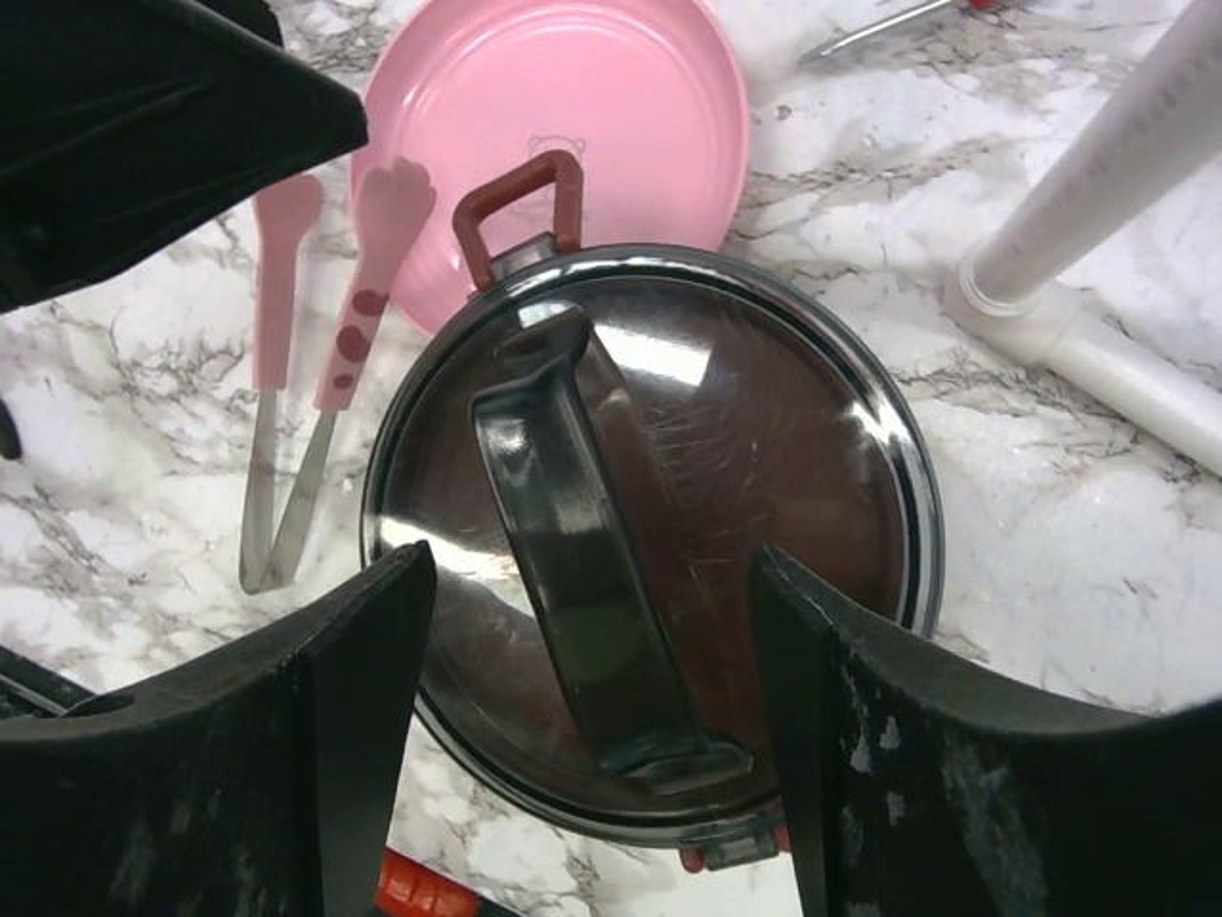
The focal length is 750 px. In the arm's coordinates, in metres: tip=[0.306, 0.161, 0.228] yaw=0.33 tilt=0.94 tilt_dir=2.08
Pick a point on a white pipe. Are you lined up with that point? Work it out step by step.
White pipe: pixel (1156, 132)
Spot straight below the gripper: (587, 562)
Gap right in the picture ≈ 0.112 m
Gap up in the picture ≈ 0.083 m
Picture right, in the arm's axes = (cos(yaw), sin(yaw)) = (cos(0.33), sin(0.33)) = (0.946, 0.324)
Picture up, in the arm's axes = (-sin(yaw), cos(yaw)) = (-0.324, 0.946)
Move = gap right × picture right + gap up × picture up = 0.112 × (0.946, 0.324) + 0.083 × (-0.324, 0.946) = (0.079, 0.115) m
Target = tip + move = (0.306, 0.161) + (0.079, 0.115) = (0.385, 0.276) m
Distance to move = √(0.079² + 0.115²) = 0.140 m
Lined up (within 0.02 m)? 0.140 ≥ 0.02, so no
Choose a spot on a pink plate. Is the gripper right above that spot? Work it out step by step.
Pink plate: pixel (631, 85)
Spot straight below the gripper: (587, 562)
Gap right in the picture ≈ -0.035 m (measured parallel to the ground, though from here the point appears right of the landing spot)
Gap up in the picture ≈ 0.213 m
Picture right, in the arm's axes = (cos(yaw), sin(yaw)) = (cos(0.33), sin(0.33)) = (0.946, 0.324)
Picture up, in the arm's axes = (-sin(yaw), cos(yaw)) = (-0.324, 0.946)
Move = gap right × picture right + gap up × picture up = -0.035 × (0.946, 0.324) + 0.213 × (-0.324, 0.946) = (-0.102, 0.190) m
Target = tip + move = (0.306, 0.161) + (-0.102, 0.190) = (0.204, 0.351) m
Distance to move = √((-0.102)² + 0.190²) = 0.216 m
Lined up (within 0.02 m)? 0.216 ≥ 0.02, so no
